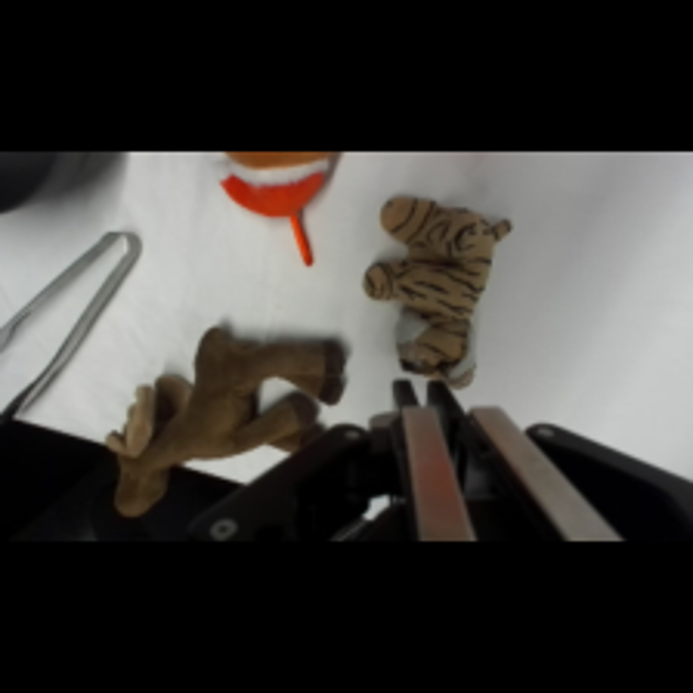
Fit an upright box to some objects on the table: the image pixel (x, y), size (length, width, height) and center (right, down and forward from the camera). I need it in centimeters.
1. tiger plush toy: [443, 276]; [13.0, 9.8, 6.2]; [6.4, -3.8, 28.2] cm
2. brown moose plush toy: [174, 422]; [23.9, 12.2, 5.6]; [-11.4, 5.6, 32.7] cm

